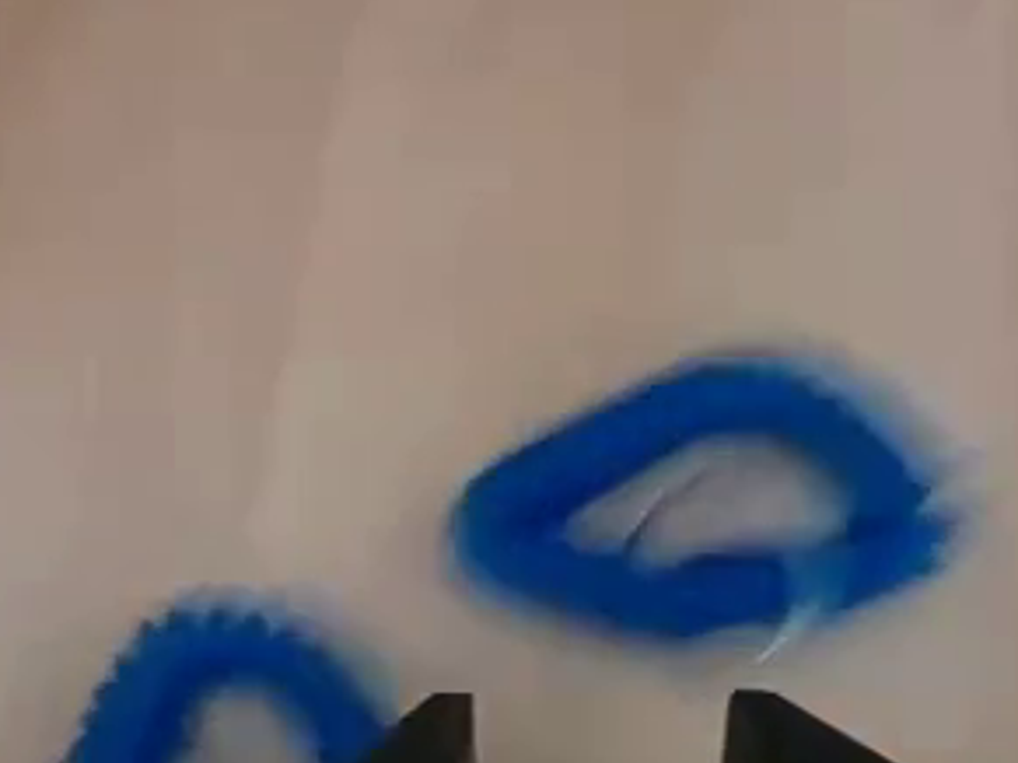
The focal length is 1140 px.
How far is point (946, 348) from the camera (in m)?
0.16
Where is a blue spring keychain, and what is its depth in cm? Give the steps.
Position in the image: (729, 397)
Opposite edges: (524, 598), (890, 431)
Size in pixels = √((890 − 524)² + (598 − 431)²) = 402 px
True size ≈ 5.3 cm
Depth = focal length × true size ÷ size in pixels = 1140 × 5.3 ÷ 402 = 15.0 cm
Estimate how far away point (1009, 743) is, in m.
0.14
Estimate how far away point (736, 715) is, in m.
0.10
